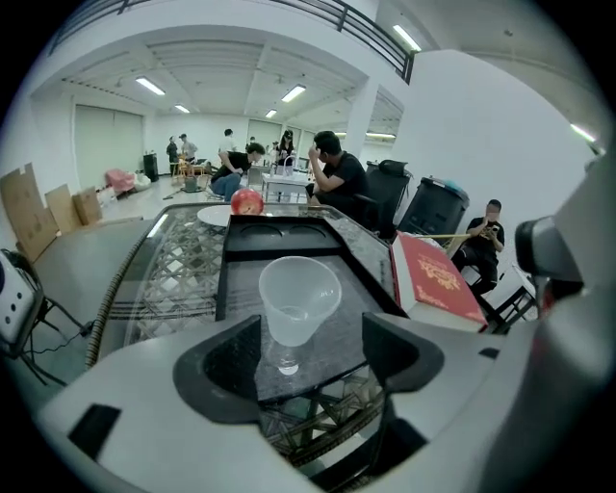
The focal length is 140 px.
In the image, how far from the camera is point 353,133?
186.1cm

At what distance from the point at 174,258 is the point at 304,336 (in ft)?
0.860

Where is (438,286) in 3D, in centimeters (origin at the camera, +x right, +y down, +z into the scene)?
(22.2, 7.0, 19.7)

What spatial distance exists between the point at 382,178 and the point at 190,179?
4.019 m

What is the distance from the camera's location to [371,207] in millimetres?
1148

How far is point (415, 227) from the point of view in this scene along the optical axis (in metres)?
1.434

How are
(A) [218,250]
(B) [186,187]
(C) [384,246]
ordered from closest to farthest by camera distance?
(A) [218,250], (C) [384,246], (B) [186,187]

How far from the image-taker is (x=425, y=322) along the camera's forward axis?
179mm

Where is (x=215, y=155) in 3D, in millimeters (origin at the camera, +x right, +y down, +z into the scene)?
(-3174, -3046, 3916)

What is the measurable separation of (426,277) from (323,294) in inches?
8.23

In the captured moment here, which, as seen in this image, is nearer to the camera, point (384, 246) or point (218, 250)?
point (218, 250)

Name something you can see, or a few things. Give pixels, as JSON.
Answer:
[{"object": "cup", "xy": [298, 300]}]

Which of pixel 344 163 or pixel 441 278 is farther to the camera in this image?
pixel 344 163

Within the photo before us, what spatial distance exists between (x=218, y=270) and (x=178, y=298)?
0.076m

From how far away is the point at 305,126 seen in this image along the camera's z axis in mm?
4354

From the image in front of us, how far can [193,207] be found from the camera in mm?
373

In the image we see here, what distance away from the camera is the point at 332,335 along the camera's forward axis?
157mm

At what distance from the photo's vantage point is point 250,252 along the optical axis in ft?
0.735
